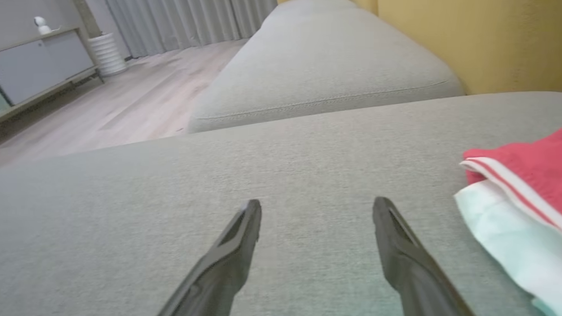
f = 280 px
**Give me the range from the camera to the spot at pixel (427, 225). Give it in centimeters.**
16 cm

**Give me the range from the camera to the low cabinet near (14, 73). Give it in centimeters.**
202 cm

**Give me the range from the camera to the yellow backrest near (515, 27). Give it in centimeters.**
40 cm

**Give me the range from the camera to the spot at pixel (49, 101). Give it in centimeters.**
262 cm

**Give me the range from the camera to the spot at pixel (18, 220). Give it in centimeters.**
28 cm

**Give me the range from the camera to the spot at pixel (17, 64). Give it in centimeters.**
204 cm

